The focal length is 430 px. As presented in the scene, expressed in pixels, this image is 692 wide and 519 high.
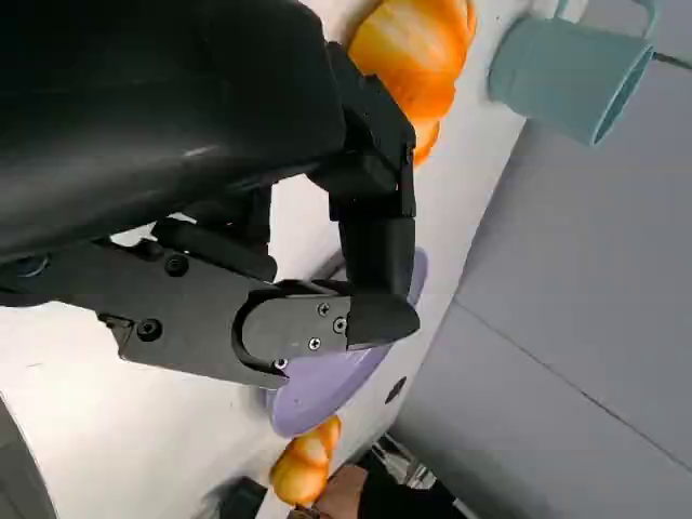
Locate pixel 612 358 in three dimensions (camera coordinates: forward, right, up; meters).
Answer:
(0.483, 0.298, -0.112)

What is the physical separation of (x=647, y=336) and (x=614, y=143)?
21.0 centimetres

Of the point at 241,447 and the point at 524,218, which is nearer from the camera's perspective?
the point at 241,447

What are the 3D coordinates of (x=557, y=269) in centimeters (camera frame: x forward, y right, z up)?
(50.0, 24.2, -1.0)

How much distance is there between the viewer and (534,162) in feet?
1.57

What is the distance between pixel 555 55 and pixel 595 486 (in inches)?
21.08

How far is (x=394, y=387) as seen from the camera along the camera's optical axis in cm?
62.5

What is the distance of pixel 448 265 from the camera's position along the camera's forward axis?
51.3 centimetres

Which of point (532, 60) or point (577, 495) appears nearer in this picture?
point (532, 60)

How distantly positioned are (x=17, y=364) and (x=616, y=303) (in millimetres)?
516

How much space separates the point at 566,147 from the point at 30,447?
498 millimetres

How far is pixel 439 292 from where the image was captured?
542 millimetres

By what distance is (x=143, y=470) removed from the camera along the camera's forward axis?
25.3 cm

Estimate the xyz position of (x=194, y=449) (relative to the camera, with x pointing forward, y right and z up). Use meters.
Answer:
(0.284, -0.106, -0.127)

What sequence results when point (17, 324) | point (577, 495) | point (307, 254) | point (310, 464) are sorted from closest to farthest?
point (17, 324)
point (307, 254)
point (310, 464)
point (577, 495)

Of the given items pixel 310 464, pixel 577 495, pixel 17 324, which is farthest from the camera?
pixel 577 495

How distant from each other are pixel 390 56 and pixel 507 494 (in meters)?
0.68

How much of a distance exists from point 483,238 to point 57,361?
0.48 m

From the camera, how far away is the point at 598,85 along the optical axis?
0.27m

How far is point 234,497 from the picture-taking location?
1.183 ft

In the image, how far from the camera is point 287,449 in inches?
16.25

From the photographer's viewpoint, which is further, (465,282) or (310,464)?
(465,282)

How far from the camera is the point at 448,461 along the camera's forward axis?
2.318ft
